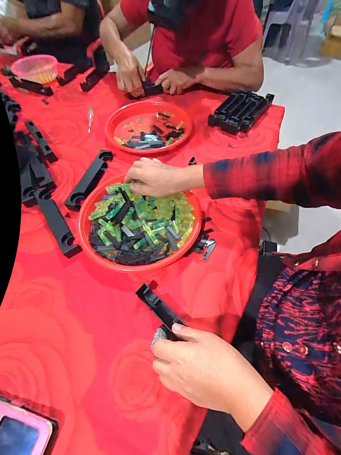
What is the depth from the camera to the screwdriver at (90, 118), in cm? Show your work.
Opposite edges: (91, 106), (90, 132)
Real size across the line of sight ~ 8.3 cm
Size in pixels = sqrt((91 - 90)**2 + (132 - 106)**2) = 26 px
Focal length ~ 200 px
Depth = focal length * real size / size in pixels = 200 * 8.3 / 26 = 63.8 cm
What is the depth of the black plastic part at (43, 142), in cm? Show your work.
Opposite edges: (26, 121), (53, 162)
Real size across the line of sight ~ 14.2 cm
Size in pixels = sqrt((53 - 26)**2 + (162 - 121)**2) = 49 px
Depth = focal length * real size / size in pixels = 200 * 14.2 / 49 = 58.0 cm
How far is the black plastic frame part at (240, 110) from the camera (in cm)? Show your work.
Opposite edges: (208, 125), (273, 95)
Real size across the line of sight ~ 22.6 cm
Size in pixels = sqrt((273 - 208)**2 + (125 - 95)**2) = 72 px
Depth = focal length * real size / size in pixels = 200 * 22.6 / 72 = 62.8 cm
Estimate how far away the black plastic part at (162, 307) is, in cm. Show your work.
Opposite edges: (142, 284), (183, 325)
Real size across the line of sight ~ 9.7 cm
Size in pixels = sqrt((183 - 142)**2 + (325 - 284)**2) = 58 px
Depth = focal length * real size / size in pixels = 200 * 9.7 / 58 = 33.4 cm
